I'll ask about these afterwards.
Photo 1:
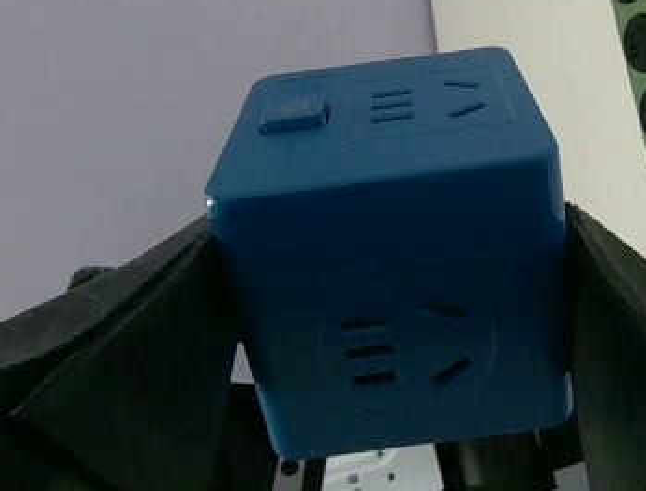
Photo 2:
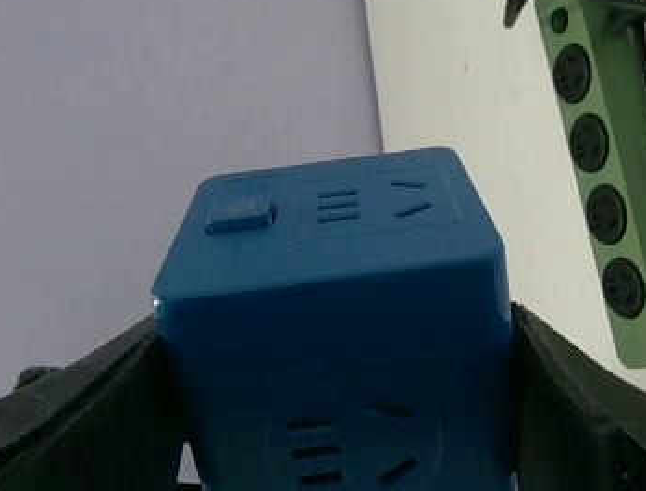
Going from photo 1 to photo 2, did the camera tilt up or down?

Up.

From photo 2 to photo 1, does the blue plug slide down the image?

No.

